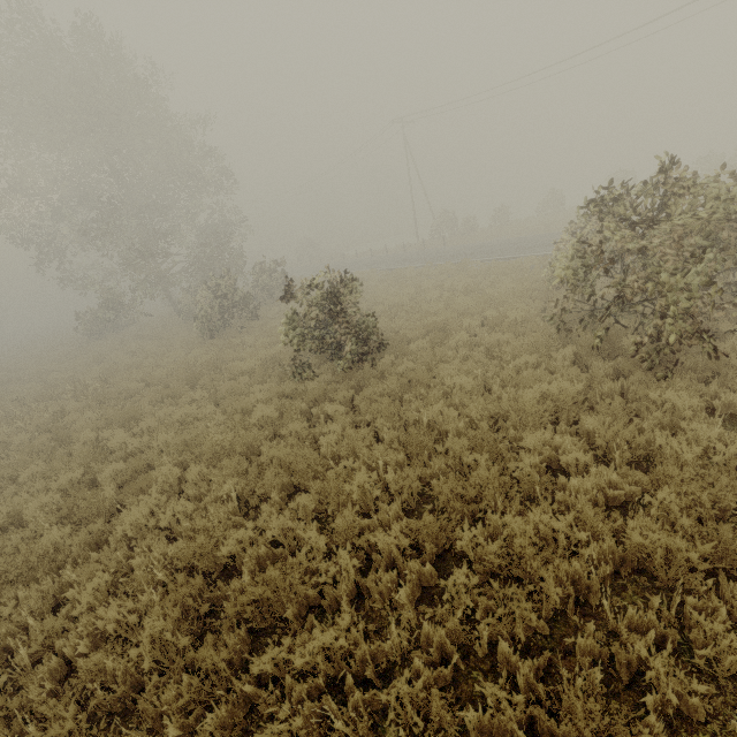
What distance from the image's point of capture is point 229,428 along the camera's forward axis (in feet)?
27.3

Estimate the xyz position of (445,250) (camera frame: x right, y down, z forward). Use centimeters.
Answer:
(595, -916, 2861)

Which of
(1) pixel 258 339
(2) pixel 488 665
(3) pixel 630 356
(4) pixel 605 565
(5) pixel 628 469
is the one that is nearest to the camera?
(2) pixel 488 665

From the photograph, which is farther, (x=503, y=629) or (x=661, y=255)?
(x=661, y=255)

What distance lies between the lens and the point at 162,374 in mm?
13750

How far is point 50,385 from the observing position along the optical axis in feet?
54.6

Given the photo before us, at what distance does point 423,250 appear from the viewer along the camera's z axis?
3278cm

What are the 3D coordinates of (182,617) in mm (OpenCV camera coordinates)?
(-2214, 2968, 4387)

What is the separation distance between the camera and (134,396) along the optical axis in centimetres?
1311

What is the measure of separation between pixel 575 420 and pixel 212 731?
6.32 meters

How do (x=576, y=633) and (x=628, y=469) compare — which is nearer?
(x=576, y=633)

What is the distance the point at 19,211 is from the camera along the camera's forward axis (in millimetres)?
22703

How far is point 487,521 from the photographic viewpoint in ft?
14.8

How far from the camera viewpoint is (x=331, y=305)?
9484 mm

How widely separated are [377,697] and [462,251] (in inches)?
1022

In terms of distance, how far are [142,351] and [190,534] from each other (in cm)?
1526

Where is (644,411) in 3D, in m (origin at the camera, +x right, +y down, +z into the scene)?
(4.28, 0.67, 5.72)

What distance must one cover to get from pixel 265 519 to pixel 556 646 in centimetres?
405

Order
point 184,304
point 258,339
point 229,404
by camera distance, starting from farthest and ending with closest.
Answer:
point 184,304
point 258,339
point 229,404

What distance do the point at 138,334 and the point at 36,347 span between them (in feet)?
53.3
